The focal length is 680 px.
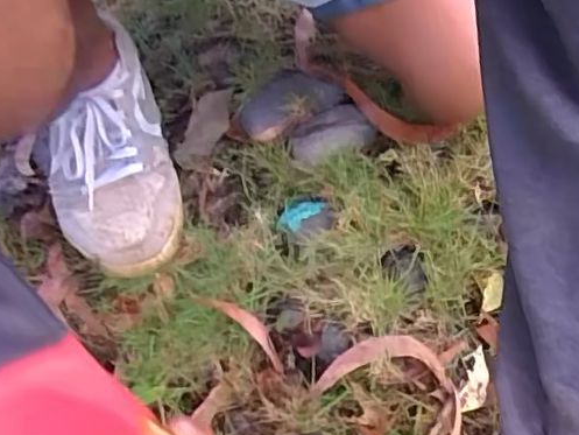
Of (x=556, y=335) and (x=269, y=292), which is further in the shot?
(x=269, y=292)

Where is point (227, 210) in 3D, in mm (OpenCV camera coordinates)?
(-54, -6, 613)

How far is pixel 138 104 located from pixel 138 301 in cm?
16.8

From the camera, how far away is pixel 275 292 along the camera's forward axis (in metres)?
0.556

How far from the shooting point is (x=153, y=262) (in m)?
0.582

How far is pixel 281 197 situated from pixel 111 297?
0.163 metres

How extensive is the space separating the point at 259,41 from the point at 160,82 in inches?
4.27

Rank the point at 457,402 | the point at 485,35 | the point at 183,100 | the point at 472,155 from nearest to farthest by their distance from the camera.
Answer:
the point at 485,35 < the point at 457,402 < the point at 472,155 < the point at 183,100

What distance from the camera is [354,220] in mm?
539

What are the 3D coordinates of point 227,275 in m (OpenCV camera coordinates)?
(-0.049, 0.047, 0.568)

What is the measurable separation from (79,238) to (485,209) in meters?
0.333

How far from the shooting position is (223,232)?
0.596 meters

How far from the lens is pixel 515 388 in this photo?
1.092ft

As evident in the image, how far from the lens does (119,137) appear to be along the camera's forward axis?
57.9 cm

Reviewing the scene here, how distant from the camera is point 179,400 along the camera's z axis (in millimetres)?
536

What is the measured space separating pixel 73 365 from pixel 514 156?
0.846ft

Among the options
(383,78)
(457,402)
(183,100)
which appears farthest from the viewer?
(183,100)

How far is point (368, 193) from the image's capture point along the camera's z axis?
549 millimetres

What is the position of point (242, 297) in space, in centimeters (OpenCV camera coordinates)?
(-3.7, 6.5, 56.0)

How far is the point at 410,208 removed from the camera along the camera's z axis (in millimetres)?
535

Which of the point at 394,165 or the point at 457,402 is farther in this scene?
the point at 394,165

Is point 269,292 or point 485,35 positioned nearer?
point 485,35

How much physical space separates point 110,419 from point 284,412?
0.166 meters
